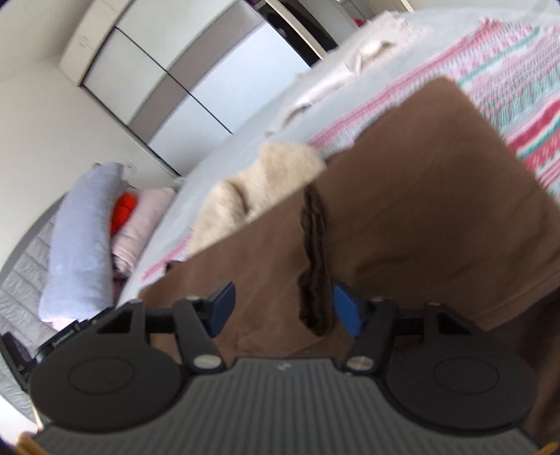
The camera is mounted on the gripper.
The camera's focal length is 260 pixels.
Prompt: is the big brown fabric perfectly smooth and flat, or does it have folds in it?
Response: it has folds in it, including a dark one down the middle.

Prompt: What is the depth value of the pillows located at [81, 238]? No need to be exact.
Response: 874mm

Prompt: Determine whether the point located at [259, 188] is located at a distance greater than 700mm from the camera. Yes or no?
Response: no

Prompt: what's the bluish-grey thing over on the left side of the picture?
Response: it looks like a pillow.

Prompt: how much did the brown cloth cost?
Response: can't tell from the photo

